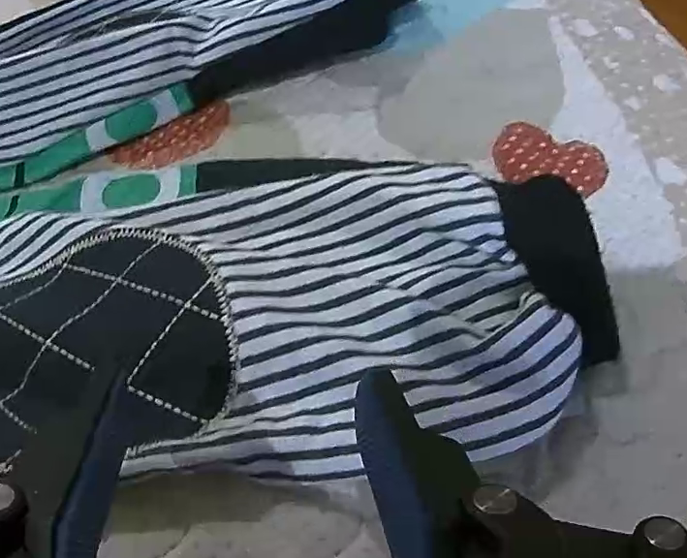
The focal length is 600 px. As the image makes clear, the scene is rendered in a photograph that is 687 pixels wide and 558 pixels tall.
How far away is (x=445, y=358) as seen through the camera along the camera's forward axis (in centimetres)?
15.1

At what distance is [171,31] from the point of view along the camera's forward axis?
0.748ft

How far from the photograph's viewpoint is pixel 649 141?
0.216 metres

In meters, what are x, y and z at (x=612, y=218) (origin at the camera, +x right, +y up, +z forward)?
(0.096, 0.019, 0.196)

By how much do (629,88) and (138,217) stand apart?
0.214 meters

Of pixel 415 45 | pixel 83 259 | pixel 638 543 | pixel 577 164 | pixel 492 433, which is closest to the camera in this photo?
pixel 638 543

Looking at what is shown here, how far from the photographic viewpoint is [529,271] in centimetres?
16.5

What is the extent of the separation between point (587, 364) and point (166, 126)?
0.628 ft

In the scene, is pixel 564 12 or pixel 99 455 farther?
pixel 564 12

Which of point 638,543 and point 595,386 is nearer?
point 638,543

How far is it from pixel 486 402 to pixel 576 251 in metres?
0.052

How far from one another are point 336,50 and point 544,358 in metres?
0.168

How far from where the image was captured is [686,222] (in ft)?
0.633

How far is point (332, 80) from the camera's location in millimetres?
248

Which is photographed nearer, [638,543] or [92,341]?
[638,543]

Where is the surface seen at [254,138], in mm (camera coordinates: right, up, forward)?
(-35, 56, 231)

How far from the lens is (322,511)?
147 millimetres

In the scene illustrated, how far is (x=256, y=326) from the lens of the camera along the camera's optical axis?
0.519ft

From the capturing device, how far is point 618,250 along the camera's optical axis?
18.8 cm

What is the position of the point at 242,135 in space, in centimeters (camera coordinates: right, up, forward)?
(-4.0, 5.8, 23.3)

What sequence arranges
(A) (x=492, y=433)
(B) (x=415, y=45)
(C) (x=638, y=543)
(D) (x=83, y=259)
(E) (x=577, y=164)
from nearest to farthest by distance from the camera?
1. (C) (x=638, y=543)
2. (A) (x=492, y=433)
3. (D) (x=83, y=259)
4. (E) (x=577, y=164)
5. (B) (x=415, y=45)

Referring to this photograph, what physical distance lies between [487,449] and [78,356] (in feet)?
0.379

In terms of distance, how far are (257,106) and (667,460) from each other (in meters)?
0.204
